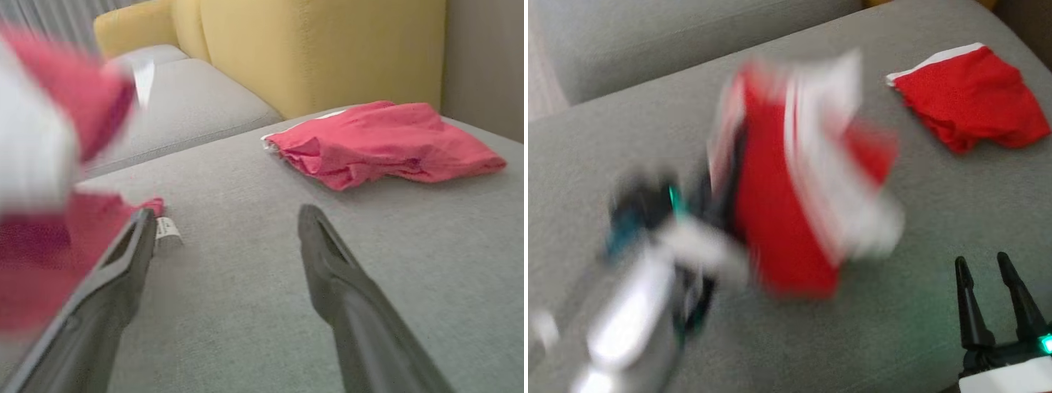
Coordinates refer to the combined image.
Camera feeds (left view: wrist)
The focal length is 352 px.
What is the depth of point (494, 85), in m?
0.629
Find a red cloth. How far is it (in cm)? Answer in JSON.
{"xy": [386, 143], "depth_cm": 29.5}
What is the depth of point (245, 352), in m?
0.215
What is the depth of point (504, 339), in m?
0.192
